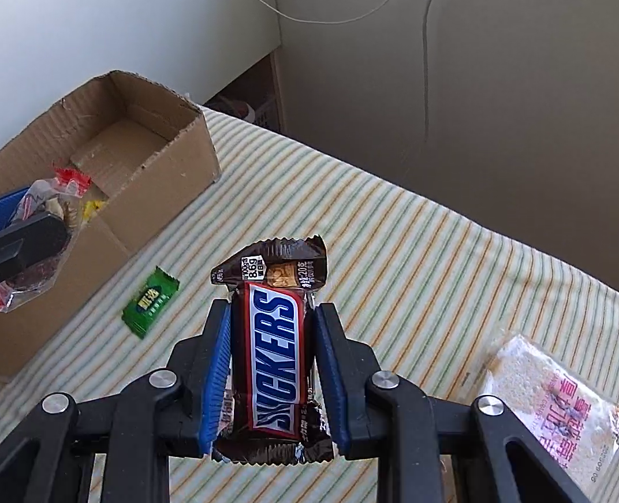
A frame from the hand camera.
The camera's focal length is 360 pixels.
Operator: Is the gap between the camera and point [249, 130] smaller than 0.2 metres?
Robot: no
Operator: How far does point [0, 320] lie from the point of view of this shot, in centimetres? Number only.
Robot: 15.0
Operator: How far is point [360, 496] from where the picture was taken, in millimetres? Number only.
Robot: 160
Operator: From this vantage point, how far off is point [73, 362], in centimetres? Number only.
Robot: 19.5
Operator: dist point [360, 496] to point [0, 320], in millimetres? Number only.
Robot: 231
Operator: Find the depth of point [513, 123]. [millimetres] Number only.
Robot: 459
